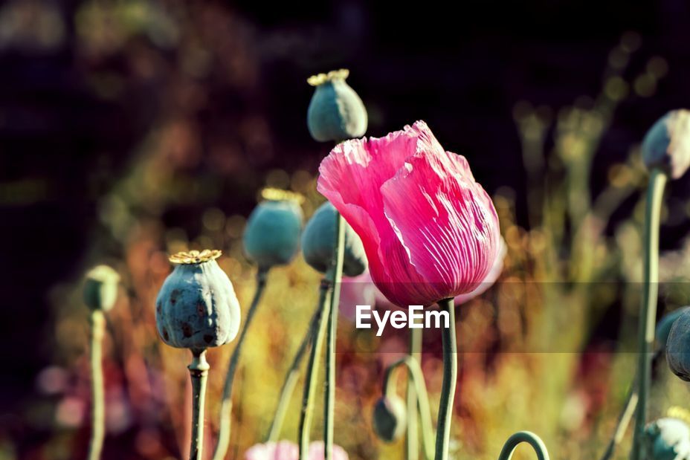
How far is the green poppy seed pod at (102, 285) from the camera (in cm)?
134.4
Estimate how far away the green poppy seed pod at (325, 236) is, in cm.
126.0
